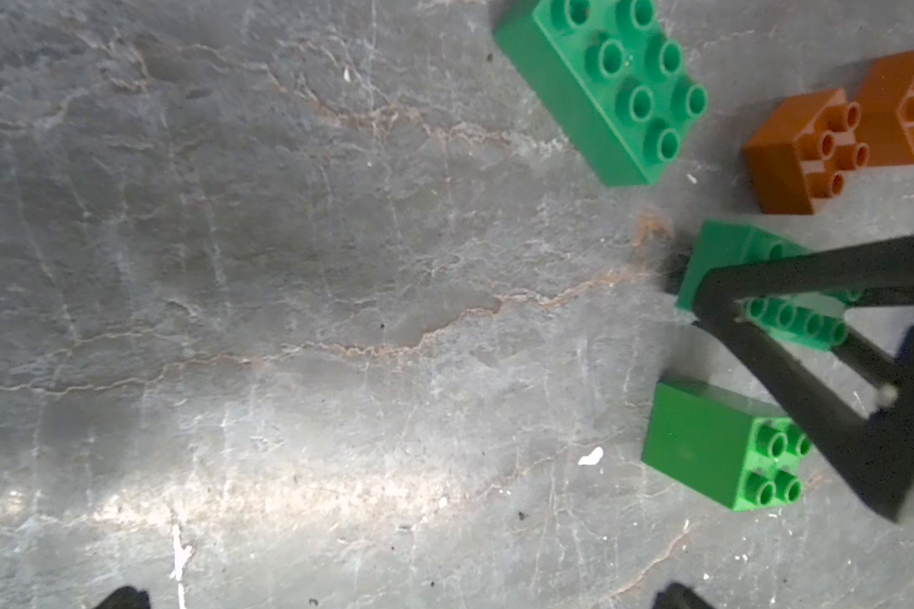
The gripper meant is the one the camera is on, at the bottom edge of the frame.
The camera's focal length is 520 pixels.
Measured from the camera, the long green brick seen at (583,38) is 14.0 cm away.
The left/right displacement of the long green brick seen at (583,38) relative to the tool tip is 5.1 cm to the right.
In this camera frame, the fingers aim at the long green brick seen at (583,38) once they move up.
